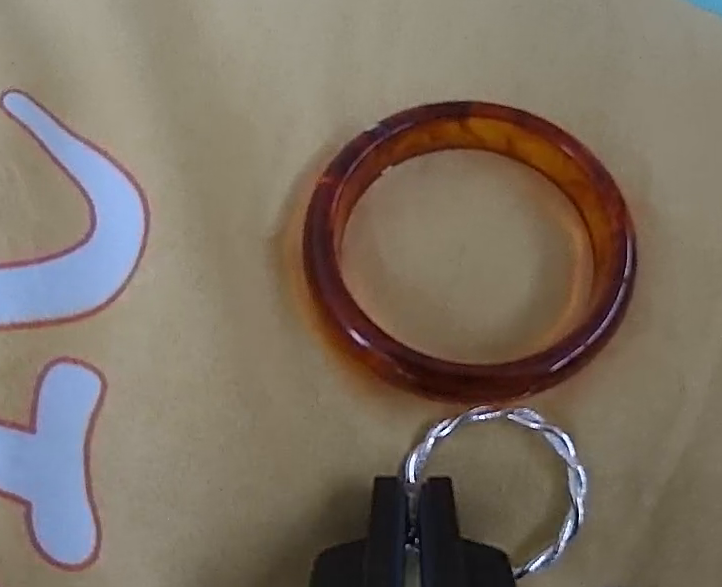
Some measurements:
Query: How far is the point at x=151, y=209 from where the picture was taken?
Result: The z-distance from the camera to the point at x=151, y=209 is 12.8 cm.
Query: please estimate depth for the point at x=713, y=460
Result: Along the camera's viewing axis, the point at x=713, y=460 is 12.0 cm out.
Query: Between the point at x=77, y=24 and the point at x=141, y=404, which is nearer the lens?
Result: Between the point at x=141, y=404 and the point at x=77, y=24, the one that comes first in depth is the point at x=141, y=404.
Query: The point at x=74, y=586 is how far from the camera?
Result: The range from the camera to the point at x=74, y=586 is 9.3 cm.
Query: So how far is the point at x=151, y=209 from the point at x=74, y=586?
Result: distance from the point at x=151, y=209 to the point at x=74, y=586 is roughly 7.8 cm
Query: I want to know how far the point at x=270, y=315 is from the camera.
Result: From where the picture was taken, the point at x=270, y=315 is about 12.5 cm away.
